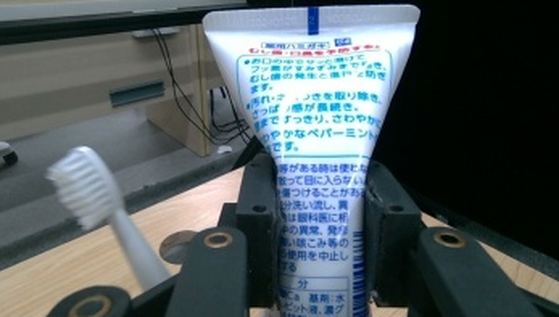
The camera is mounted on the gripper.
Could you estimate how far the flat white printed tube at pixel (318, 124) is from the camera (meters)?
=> about 0.092 m
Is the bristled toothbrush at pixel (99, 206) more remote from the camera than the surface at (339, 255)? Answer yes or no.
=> yes
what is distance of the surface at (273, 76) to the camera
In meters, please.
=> about 0.097 m
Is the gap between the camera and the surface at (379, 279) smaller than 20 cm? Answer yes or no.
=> yes
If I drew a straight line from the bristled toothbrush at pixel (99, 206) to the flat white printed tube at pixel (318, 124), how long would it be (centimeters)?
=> about 7.6 cm
